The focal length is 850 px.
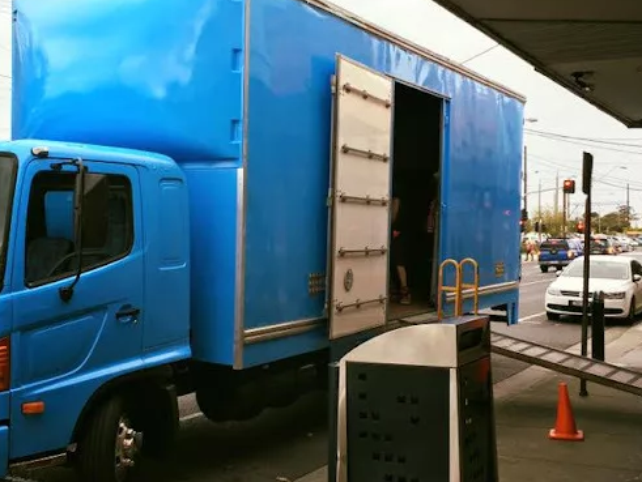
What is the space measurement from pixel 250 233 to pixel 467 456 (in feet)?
9.15

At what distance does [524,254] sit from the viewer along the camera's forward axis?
70.5 m

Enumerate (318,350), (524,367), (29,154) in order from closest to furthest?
(29,154) → (318,350) → (524,367)

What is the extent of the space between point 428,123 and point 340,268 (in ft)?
14.7

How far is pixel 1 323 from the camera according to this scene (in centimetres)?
489

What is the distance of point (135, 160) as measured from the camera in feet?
19.6

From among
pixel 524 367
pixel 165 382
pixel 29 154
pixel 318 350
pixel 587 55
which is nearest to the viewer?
pixel 29 154

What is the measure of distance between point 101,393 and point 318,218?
2.62 meters

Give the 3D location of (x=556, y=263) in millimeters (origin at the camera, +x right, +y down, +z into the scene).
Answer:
(12453, 1182, 45794)

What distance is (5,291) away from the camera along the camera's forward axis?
4.95 m

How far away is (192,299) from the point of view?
6.56 m

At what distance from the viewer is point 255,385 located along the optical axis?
7.12 meters

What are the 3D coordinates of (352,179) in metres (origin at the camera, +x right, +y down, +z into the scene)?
(0.28, -0.56, 7.76)

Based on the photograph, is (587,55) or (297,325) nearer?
(297,325)

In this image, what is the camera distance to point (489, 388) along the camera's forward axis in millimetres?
4717

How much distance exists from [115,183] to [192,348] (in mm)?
1506

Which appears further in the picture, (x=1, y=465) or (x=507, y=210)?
(x=507, y=210)

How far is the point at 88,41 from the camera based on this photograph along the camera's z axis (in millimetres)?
6861

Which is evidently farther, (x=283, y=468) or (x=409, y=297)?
(x=409, y=297)

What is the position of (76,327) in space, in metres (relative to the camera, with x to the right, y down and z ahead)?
(-1.57, 0.55, 5.40)

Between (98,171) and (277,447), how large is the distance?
11.5 ft

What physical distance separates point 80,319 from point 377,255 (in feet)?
11.7

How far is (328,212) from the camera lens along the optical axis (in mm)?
7523
